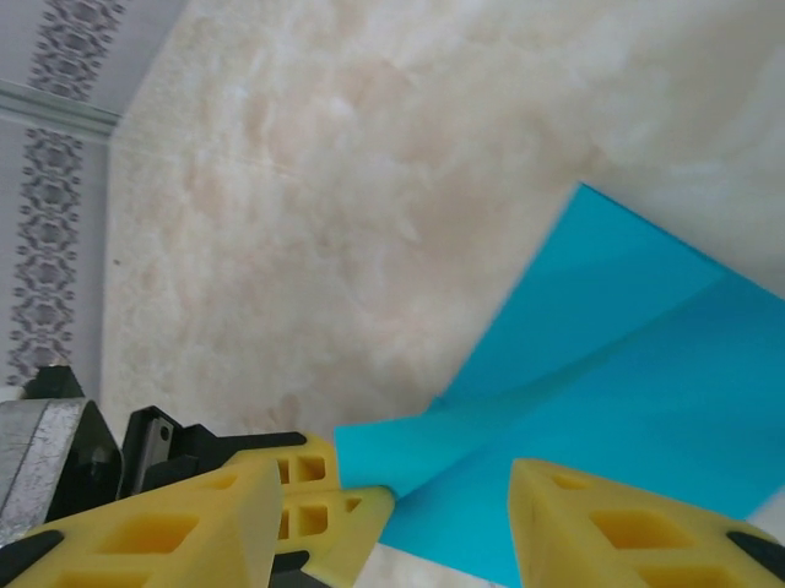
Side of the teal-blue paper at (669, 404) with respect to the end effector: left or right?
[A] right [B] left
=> A
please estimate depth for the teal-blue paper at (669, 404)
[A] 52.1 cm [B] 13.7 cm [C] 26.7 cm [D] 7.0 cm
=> B
